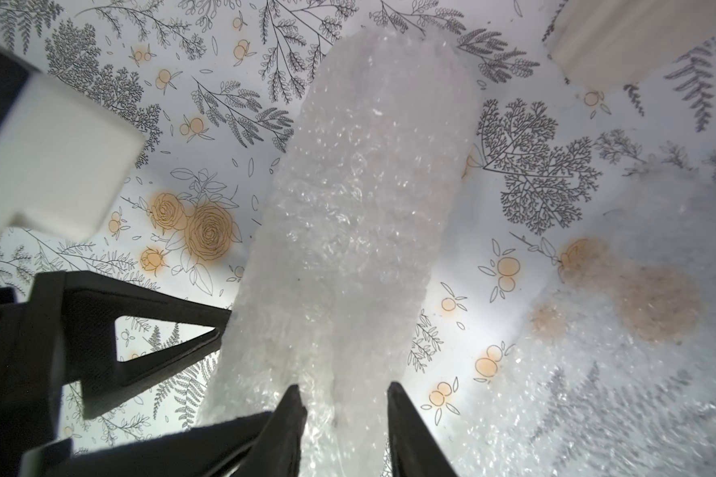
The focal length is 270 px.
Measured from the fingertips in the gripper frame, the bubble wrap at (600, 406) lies 6 inches right, 3 inches down and 2 inches forward.
